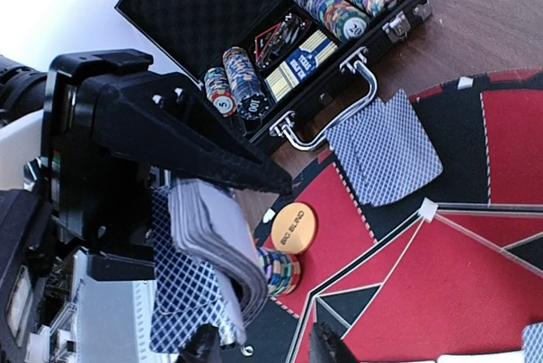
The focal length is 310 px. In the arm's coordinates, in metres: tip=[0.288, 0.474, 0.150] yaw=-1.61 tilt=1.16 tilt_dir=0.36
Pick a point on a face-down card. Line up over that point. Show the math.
Face-down card: pixel (383, 148)
Spot straight below the gripper: (395, 333)
Gap right in the picture ~ 0.023 m, after correcting for the viewing angle (in raw pixels, the point is left of the landing spot)
Gap up in the picture ~ 0.138 m
Picture right, in the arm's axes = (cos(yaw), sin(yaw)) = (cos(-1.61), sin(-1.61)) = (-0.039, -0.999)
Picture up, in the arm's axes = (-sin(yaw), cos(yaw)) = (0.999, -0.039)
Move = gap right * picture right + gap up * picture up = 0.023 * (-0.039, -0.999) + 0.138 * (0.999, -0.039) = (0.137, -0.028) m
Goal = tip + move = (0.288, 0.474) + (0.137, -0.028) = (0.425, 0.446) m
Length of the move = sqrt(0.137**2 + (-0.028)**2) = 0.140 m
Lined up before moving (within 0.02 m)? 0.140 >= 0.02, so no
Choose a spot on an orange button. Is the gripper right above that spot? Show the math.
Orange button: pixel (293, 228)
Spot straight below the gripper: (395, 333)
Gap right in the picture ~ -0.076 m
Gap up in the picture ~ 0.103 m
Picture right, in the arm's axes = (cos(yaw), sin(yaw)) = (cos(-1.61), sin(-1.61)) = (-0.039, -0.999)
Picture up, in the arm's axes = (-sin(yaw), cos(yaw)) = (0.999, -0.039)
Move = gap right * picture right + gap up * picture up = -0.076 * (-0.039, -0.999) + 0.103 * (0.999, -0.039) = (0.106, 0.072) m
Goal = tip + move = (0.288, 0.474) + (0.106, 0.072) = (0.394, 0.546) m
Length of the move = sqrt(0.106**2 + 0.072**2) = 0.128 m
Lined up (within 0.02 m)? 0.128 >= 0.02, so no
